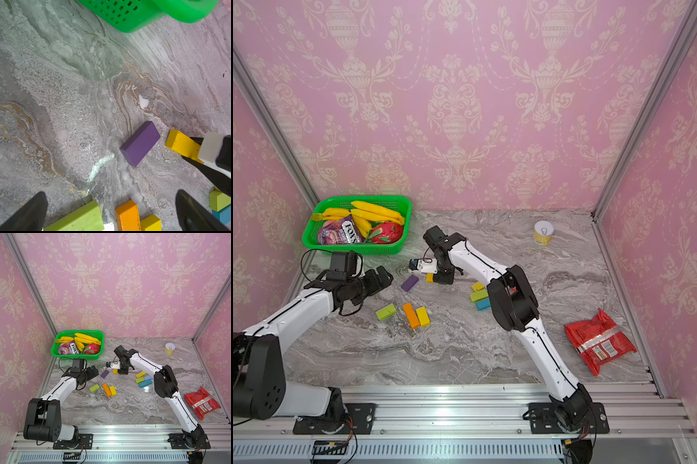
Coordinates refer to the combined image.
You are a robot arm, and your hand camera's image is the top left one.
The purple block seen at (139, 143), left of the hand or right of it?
Right

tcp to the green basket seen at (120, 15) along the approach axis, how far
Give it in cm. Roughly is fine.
13 cm

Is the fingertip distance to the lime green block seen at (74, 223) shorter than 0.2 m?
Yes

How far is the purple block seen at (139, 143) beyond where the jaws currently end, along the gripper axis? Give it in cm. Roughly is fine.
9 cm

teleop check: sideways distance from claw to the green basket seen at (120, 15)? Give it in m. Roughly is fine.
0.01 m to the right

